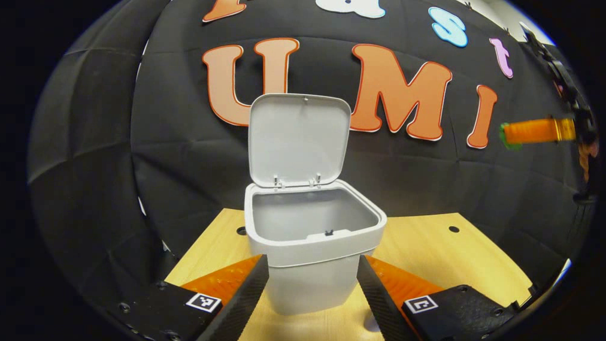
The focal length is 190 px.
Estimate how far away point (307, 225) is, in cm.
49.0
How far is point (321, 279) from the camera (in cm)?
27.6
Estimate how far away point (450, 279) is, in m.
0.386
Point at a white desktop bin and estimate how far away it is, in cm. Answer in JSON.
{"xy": [314, 222], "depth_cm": 49.1}
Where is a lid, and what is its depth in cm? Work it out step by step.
Location: (297, 122)
Edges: (248, 140), (347, 140)
Apparent size = 347 − 248 = 99 px
Actual size ≈ 20.9 cm
Depth = focal length × actual size ÷ apparent size = 190 × 20.9 ÷ 99 = 40.1 cm
